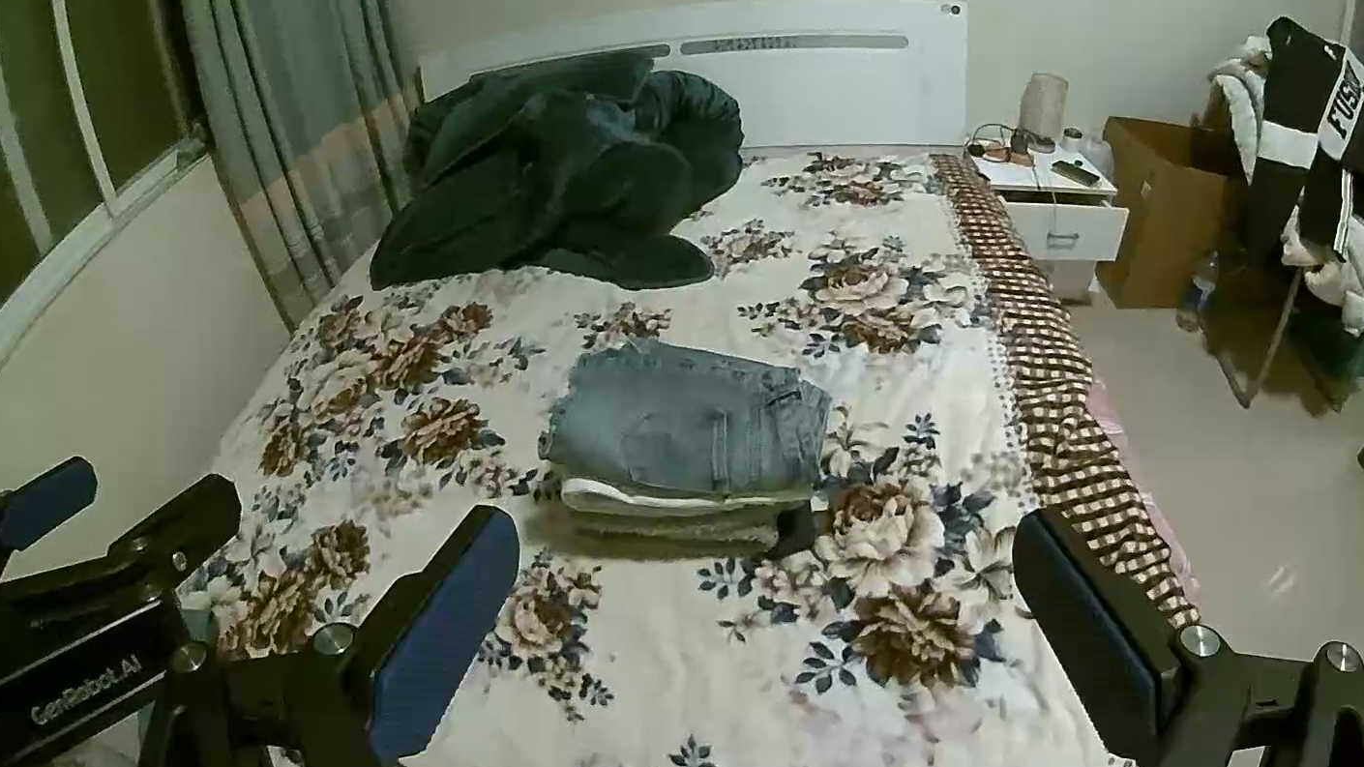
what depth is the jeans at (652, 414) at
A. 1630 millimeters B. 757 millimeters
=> B.
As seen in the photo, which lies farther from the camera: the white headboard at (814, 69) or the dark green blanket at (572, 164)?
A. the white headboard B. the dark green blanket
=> A.
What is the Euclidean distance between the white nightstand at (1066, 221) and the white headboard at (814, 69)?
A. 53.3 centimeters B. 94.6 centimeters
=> B.
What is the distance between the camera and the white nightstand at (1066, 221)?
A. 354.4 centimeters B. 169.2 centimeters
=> B.
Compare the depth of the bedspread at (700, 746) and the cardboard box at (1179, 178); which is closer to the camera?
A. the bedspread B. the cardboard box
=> A.
